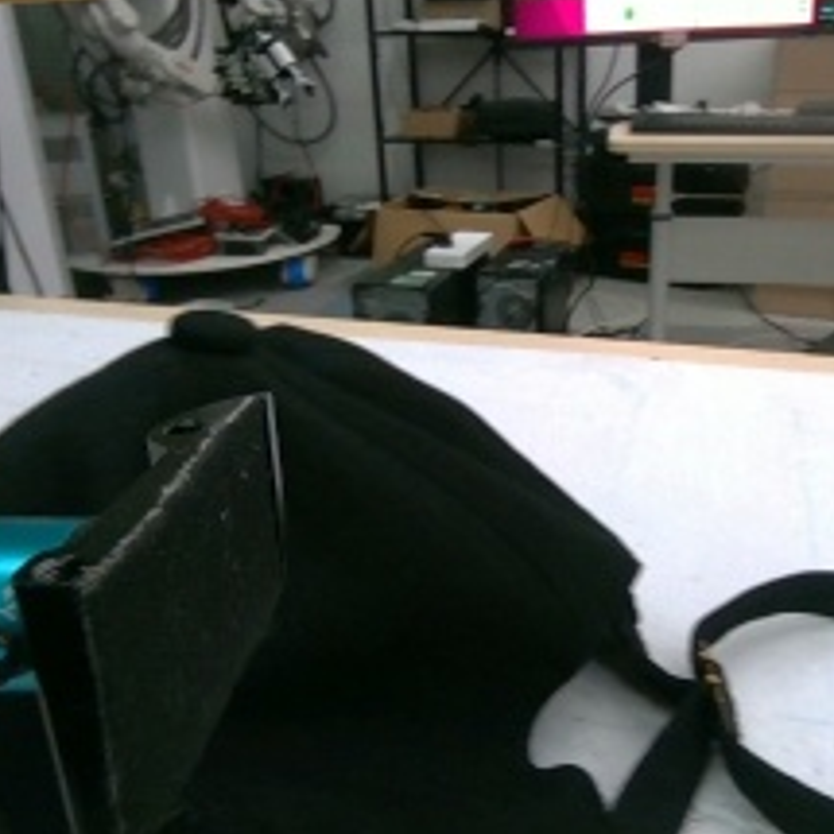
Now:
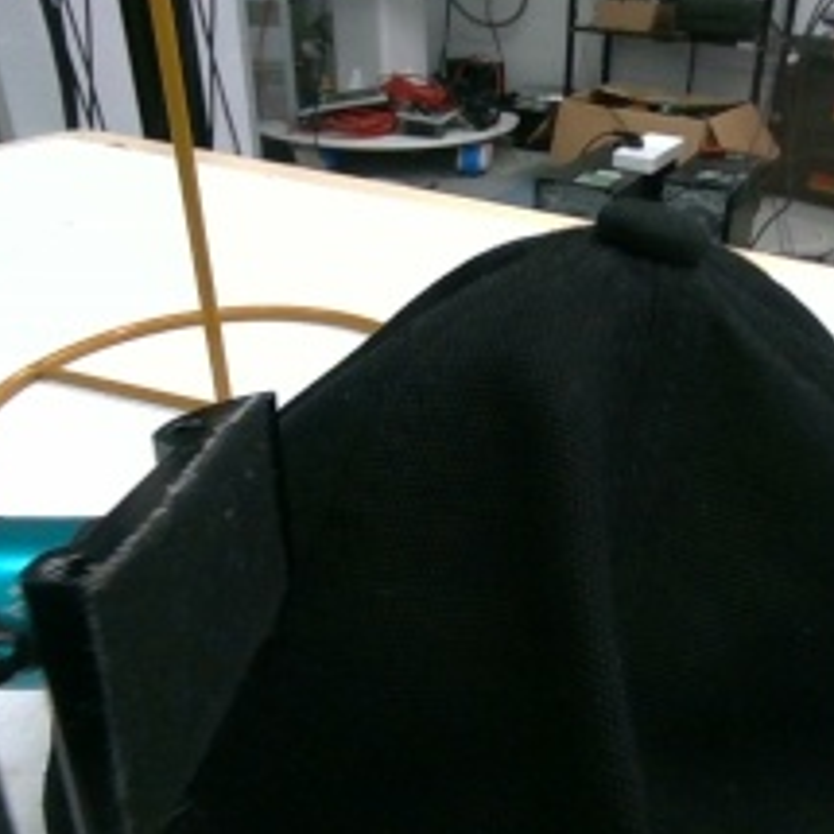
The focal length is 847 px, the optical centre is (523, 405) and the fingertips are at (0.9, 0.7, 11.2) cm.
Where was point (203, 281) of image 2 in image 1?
out of view
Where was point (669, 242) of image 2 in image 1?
[208, 337]
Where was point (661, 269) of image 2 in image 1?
[212, 358]
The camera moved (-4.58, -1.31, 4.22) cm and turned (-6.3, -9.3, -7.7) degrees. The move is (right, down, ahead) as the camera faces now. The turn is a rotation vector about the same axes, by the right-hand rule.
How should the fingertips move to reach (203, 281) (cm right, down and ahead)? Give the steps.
Same point in image 1: out of view, so can't triangulate
Estimated depth ~ 25.8 cm
Right of the camera = (x - centre x) * depth / focal length = (203 - 523) * 25.8 / 847 = -9.7 cm
Down from the camera = (y - centre y) * depth / focal length = (281 - 405) * 25.8 / 847 = -3.8 cm
From the fingertips = (right, down, depth) - fingertips = (-9.7, -3.8, 25.8) - (0.9, 0.7, 11.2) = (-10.6, -4.5, 14.6) cm
Would the fingertips close on that exact spot? no
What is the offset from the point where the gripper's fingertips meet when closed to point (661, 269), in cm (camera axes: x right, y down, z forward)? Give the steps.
Same point in image 1: (212, 358)
Lens distortion: small
With the camera's turn undone = (212, 358) rotated by (6.3, 9.3, 7.7) degrees = (372, 237)
Disparity in x = 372 - 661 = -289 px
Pixels from centre = 372 - 523 = -151 px
Depth = (focal length * move right - pixels from centre * move ahead) / disparity = (847 * (-4.58) - (-151) * 4.22) / (-289) = (-3879.26 - (-637.22)) / (-289) = -3242.04 / (-289) = 11.2 cm
Right of the camera = (x - centre x) * depth / focal length = (661 - 523) * 11.2 / 847 = 1.8 cm
Down from the camera = (y - centre y) * depth / focal length = (269 - 405) * 11.2 / 847 = -1.8 cm
From the fingertips = (right, down, depth) - fingertips = (1.8, -1.8, 11.2) - (0.9, 0.7, 11.2) = (0.9, -2.5, 0.0) cm
Would the fingertips close on that exact spot? no
